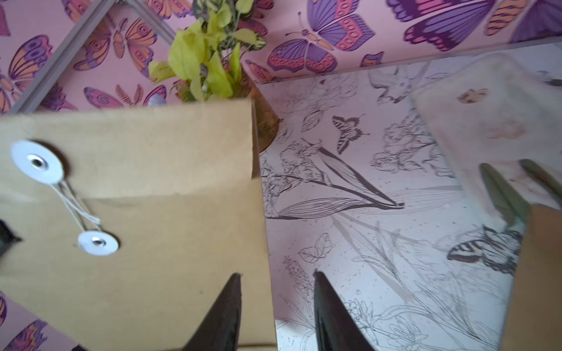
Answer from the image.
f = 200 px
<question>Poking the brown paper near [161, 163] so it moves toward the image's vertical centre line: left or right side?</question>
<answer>left</answer>
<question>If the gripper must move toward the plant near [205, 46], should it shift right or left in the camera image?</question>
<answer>left</answer>
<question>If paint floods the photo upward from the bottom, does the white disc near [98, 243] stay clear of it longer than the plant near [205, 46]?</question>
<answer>no</answer>
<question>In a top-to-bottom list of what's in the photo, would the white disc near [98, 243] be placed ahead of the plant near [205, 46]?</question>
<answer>no</answer>
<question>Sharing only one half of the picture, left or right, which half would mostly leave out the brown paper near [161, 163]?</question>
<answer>right</answer>
